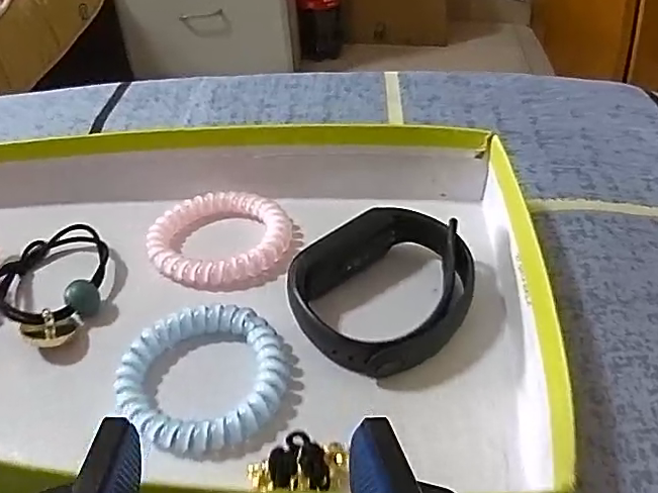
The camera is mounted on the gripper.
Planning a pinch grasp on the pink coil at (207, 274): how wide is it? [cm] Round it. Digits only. 6
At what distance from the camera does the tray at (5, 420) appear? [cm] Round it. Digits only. 19
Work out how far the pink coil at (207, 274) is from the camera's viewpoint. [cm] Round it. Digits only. 22
